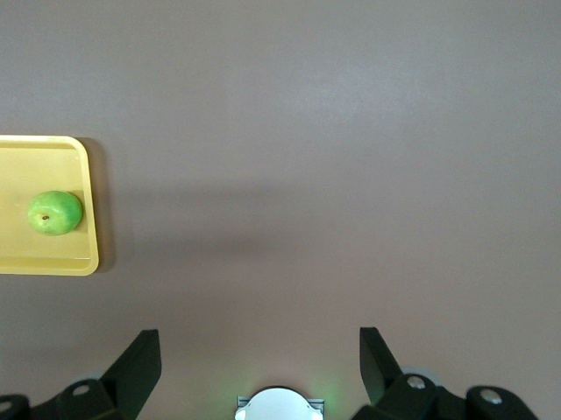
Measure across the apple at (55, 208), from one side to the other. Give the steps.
True size ~ 7.9 cm
Edges: (55, 191), (55, 235)
Size in the image = 235 - 191 = 44 px
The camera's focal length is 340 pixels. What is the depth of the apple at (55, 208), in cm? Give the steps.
Depth = focal length * true size / size in the image = 340 * 7.9 / 44 = 61.0 cm
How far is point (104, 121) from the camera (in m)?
0.610
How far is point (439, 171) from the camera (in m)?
0.600
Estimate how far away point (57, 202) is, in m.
0.584
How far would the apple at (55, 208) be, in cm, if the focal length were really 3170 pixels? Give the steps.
Depth = focal length * true size / size in the image = 3170 * 7.9 / 44 = 569.2 cm
